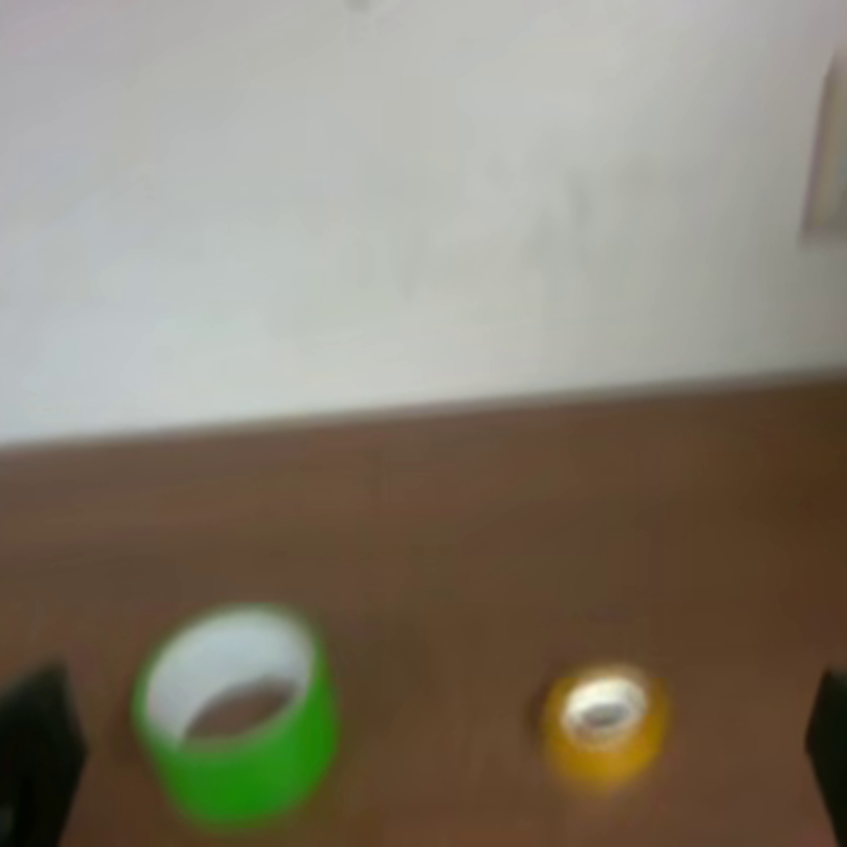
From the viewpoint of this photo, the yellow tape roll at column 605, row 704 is 0.379 metres away.
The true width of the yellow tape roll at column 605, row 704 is 0.059 metres.
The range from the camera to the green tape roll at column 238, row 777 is 0.337 metres.
